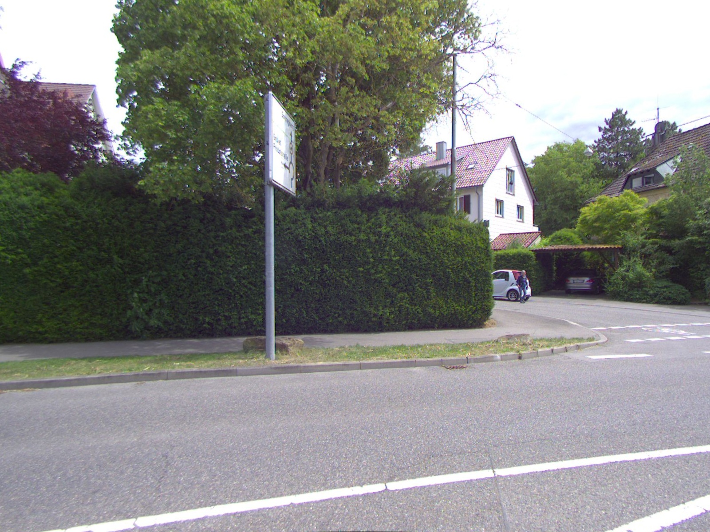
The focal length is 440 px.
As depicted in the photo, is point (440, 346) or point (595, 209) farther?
point (595, 209)

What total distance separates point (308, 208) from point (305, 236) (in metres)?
0.89

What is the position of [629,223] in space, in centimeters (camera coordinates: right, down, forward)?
(1704, -254, 2675)

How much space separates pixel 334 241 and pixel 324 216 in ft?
2.38

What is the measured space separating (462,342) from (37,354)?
8.26 meters

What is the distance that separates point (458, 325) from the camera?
12256 mm

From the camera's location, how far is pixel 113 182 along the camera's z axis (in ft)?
36.4

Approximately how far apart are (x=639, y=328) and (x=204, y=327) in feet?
39.3

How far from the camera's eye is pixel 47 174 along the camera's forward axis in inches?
414

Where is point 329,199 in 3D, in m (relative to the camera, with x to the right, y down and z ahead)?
(-0.69, -1.80, 12.23)

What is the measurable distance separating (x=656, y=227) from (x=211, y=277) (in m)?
23.6

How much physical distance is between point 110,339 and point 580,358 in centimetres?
993

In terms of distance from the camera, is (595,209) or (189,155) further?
(595,209)

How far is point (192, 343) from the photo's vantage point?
9.61 metres

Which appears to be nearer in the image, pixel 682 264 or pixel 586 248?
pixel 682 264

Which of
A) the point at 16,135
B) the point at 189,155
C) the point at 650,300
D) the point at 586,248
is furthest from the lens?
the point at 586,248

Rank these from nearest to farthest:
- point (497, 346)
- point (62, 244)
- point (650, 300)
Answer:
point (497, 346)
point (62, 244)
point (650, 300)

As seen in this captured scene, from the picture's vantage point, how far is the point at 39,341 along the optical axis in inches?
389

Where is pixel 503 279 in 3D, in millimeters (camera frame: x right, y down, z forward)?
(7639, 674, 22250)

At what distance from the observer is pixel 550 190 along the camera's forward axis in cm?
5319

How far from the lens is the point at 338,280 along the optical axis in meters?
11.6

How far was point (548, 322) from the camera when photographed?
13.2 metres

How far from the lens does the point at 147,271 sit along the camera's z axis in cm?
1031
